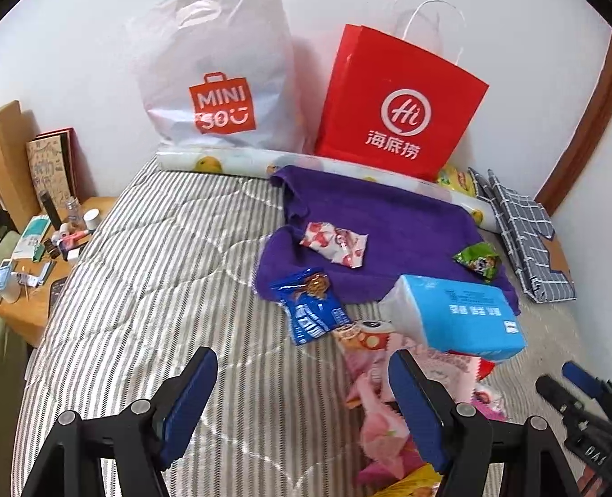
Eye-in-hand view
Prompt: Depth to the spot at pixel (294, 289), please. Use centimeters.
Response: It's 24.3 centimeters away.

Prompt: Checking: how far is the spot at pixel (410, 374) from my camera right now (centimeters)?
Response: The depth is 8.8 centimeters.

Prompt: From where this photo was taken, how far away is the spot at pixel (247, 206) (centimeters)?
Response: Its depth is about 36.6 centimeters.

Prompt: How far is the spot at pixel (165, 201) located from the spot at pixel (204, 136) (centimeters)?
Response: It comes to 11.8 centimeters.

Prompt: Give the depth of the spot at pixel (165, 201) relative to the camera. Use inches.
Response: Approximately 13.4 inches.

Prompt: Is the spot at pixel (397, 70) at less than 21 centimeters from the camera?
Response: no

